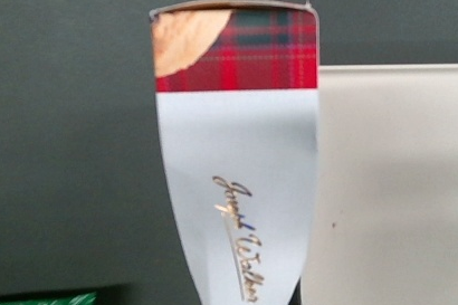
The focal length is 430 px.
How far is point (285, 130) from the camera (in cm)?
12.0
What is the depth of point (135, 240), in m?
0.355
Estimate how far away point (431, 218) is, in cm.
36.6
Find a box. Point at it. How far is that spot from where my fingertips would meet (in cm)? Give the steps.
Where the fingertips would meet: pixel (254, 285), depth ≈ 16.3 cm
Box: pixel (244, 174), depth ≈ 12.1 cm
Forward = object depth - fingertip depth = 12.1 - 16.3 = -4.2 cm
Right of the fingertips ≈ 0.0 cm
Down from the fingertips ≈ -4.5 cm
Straight-line distance = √(forward² + right² + down²) = √((-4.2)² + 0.0² + (-4.5)²) = 6.2 cm
